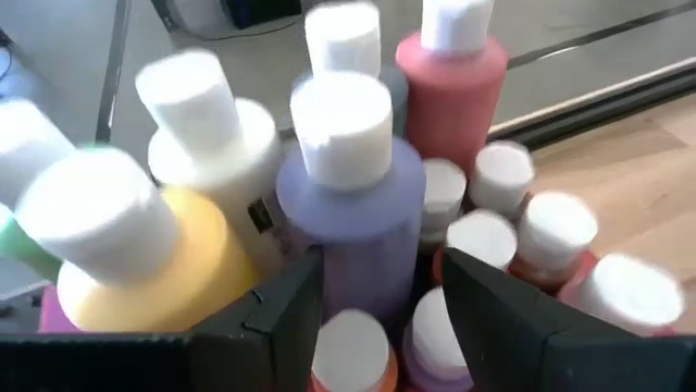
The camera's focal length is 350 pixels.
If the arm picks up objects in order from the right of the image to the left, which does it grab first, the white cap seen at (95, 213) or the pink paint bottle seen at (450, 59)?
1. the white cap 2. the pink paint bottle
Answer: 2. the pink paint bottle
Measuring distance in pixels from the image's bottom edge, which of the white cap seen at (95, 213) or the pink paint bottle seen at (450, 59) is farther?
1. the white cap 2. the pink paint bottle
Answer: 2. the pink paint bottle
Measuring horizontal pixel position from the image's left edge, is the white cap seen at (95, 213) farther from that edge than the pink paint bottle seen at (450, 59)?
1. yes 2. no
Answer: 2. no
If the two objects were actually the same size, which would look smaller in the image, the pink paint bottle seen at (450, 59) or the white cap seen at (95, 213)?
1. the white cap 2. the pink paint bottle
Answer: 2. the pink paint bottle
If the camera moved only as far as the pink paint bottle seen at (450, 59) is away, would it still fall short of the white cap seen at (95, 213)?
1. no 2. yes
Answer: 1. no
